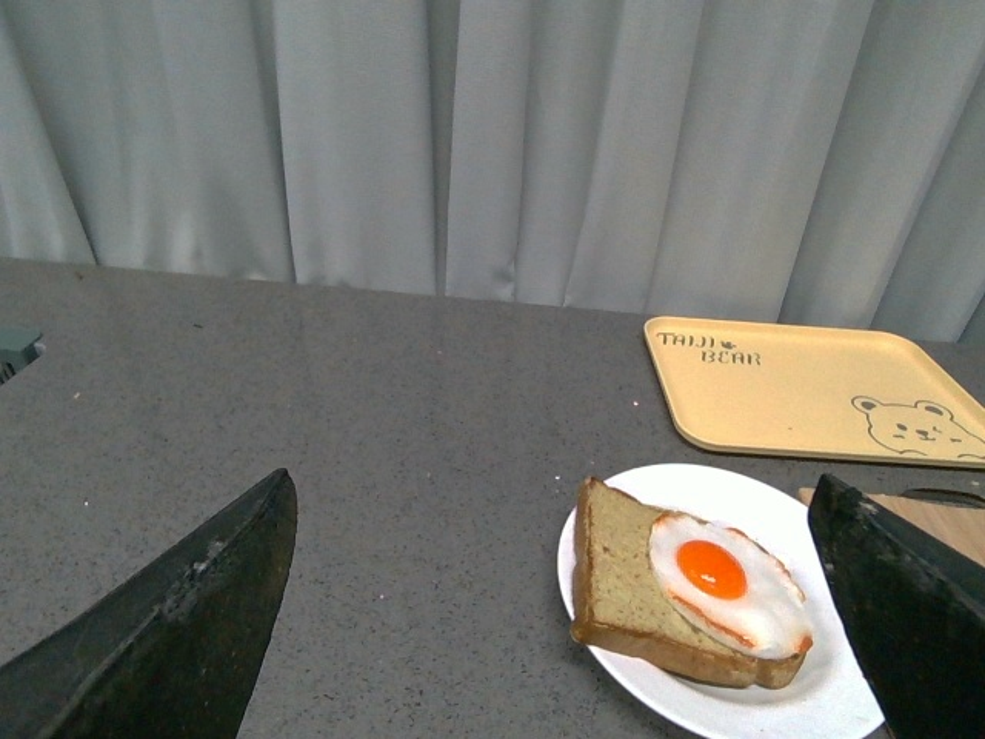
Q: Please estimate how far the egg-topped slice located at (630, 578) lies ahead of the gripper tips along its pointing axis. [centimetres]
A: Looks like 17.3 cm.
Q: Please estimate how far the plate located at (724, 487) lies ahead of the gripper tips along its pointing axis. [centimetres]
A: Looks like 27.6 cm.
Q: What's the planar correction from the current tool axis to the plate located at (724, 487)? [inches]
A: Go 6.4 in to the right and 9.1 in down.
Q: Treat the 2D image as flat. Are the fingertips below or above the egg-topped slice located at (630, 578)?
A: The fingertips appear above the egg-topped slice located at (630, 578) in the 2D image.
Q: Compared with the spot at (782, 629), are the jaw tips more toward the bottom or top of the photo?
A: The jaw tips are nearer the top of the photo than the spot at (782, 629).
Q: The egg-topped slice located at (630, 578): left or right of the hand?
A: I'm going with right.
